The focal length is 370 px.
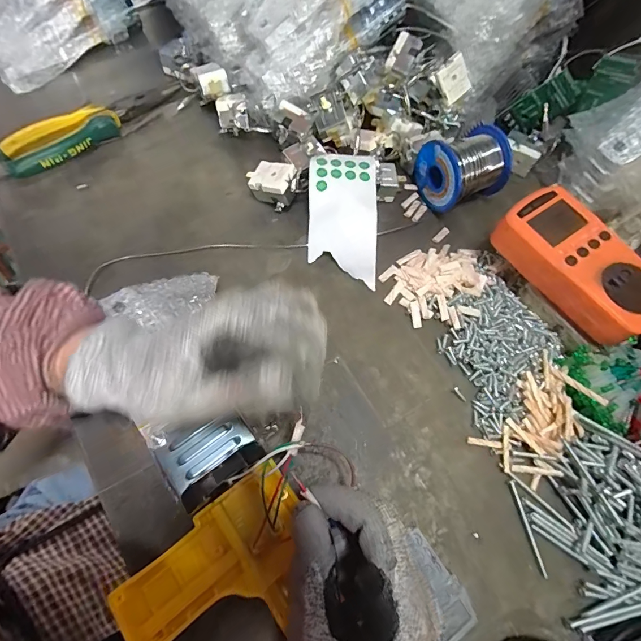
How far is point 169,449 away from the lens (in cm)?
24.4

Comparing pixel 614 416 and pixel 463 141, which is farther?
pixel 463 141

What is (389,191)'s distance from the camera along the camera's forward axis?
0.358 metres

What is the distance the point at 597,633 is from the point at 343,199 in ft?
1.193

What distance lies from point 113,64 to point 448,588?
0.622 m

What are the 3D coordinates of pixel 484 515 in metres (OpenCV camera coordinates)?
(0.119, 0.141, 0.269)

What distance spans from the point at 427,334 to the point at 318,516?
0.177m

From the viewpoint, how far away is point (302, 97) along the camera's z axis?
0.365 meters

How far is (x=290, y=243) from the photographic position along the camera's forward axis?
34.7cm

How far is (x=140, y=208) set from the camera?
0.353 metres

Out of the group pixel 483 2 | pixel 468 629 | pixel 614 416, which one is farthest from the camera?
pixel 483 2

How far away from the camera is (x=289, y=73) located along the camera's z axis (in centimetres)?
34.7

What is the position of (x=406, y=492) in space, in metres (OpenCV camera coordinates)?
(0.063, 0.125, 0.271)

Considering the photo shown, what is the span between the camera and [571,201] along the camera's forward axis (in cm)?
30.0

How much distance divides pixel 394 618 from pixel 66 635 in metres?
0.308

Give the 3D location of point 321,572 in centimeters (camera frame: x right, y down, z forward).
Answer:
(0.1, 12.3, 18.1)

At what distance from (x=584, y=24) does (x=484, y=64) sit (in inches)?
6.31

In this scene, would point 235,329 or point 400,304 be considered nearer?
point 235,329

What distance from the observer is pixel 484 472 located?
27.9 centimetres

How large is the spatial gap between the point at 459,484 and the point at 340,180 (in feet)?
0.884

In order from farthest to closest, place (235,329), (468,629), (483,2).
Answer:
(483,2), (468,629), (235,329)

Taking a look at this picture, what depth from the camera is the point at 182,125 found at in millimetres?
399

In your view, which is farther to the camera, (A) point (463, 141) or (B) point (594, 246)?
(A) point (463, 141)
